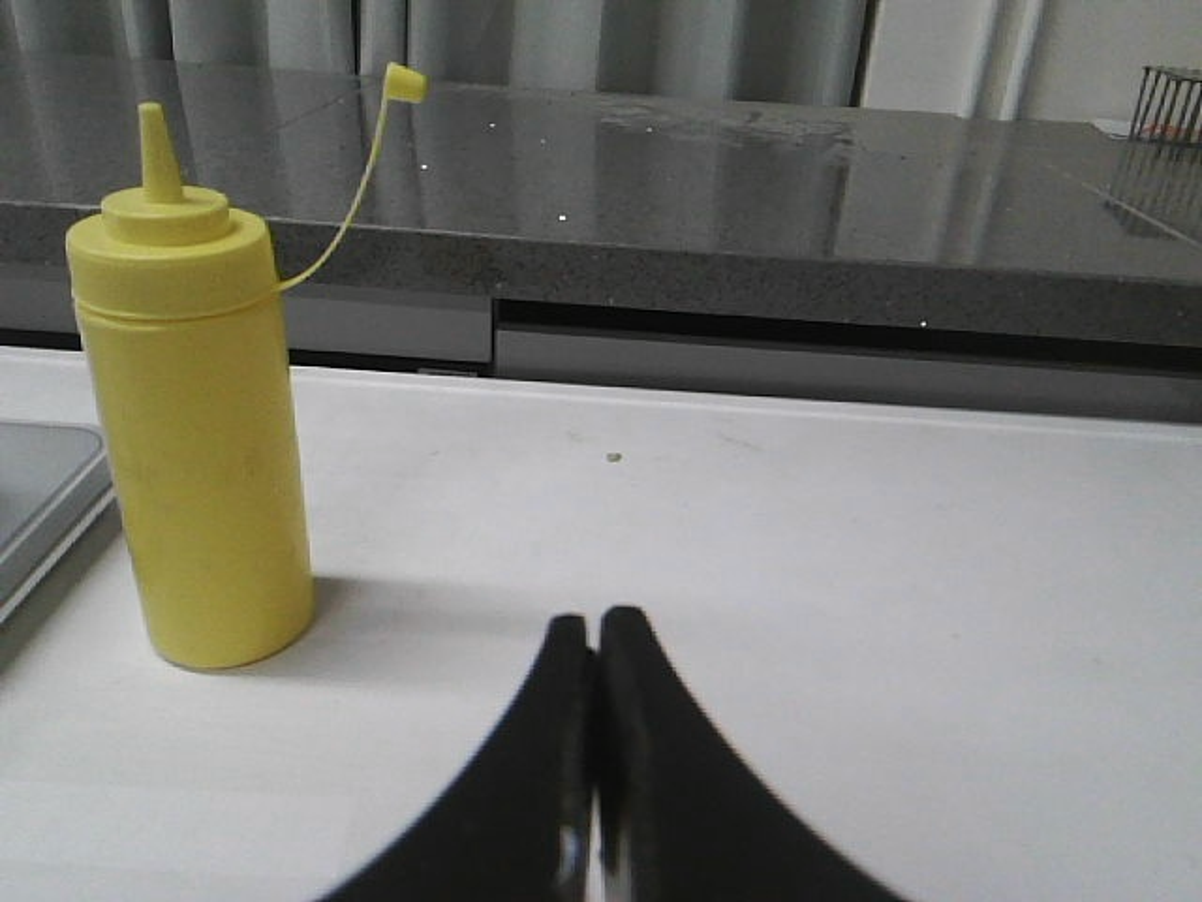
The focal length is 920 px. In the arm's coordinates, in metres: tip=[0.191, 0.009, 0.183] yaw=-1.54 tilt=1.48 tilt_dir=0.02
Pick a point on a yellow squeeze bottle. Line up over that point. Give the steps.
Yellow squeeze bottle: pixel (177, 286)
Spot straight below the gripper: below the picture
Offset right in the picture ≈ -0.130 m
Offset up in the picture ≈ 0.183 m
Picture right, in the arm's axes = (cos(yaw), sin(yaw)) = (cos(-1.54), sin(-1.54)) = (0.031, -1.000)
Picture up, in the arm's axes = (-sin(yaw), cos(yaw)) = (1.000, 0.031)
Move = offset right · picture right + offset up · picture up = -0.130 · (0.031, -1.000) + 0.183 · (1.000, 0.031) = (0.179, 0.136) m
New position = tip + move = (0.191, 0.009) + (0.179, 0.136) = (0.370, 0.145) m
Length of the move = √(0.179² + 0.136²) = 0.225 m
Lined up before the move (within 0.02 m)? 0.225 ≥ 0.02, so no
